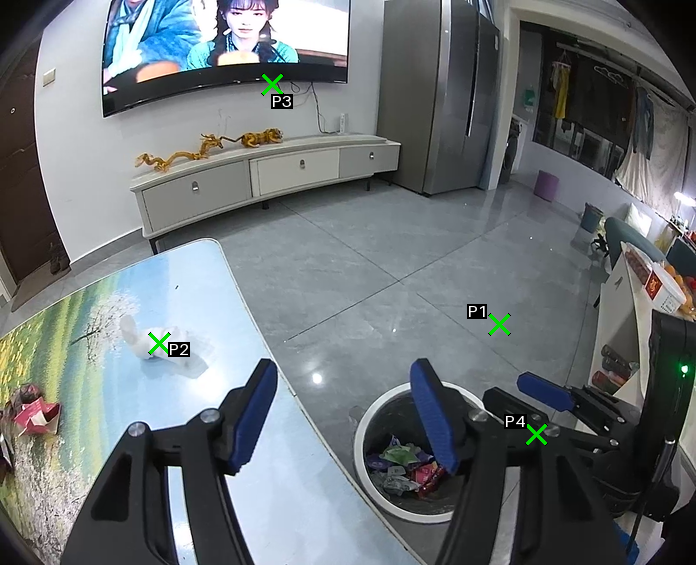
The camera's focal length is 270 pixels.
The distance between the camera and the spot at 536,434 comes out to 2.5 in.
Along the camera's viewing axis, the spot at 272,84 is 48.5 in out.
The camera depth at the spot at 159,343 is 7.8 in.
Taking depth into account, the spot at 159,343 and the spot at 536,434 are 10.6 in apart.
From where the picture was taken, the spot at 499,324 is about 35.2 in away.
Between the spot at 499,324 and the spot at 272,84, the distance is 69.8 in.
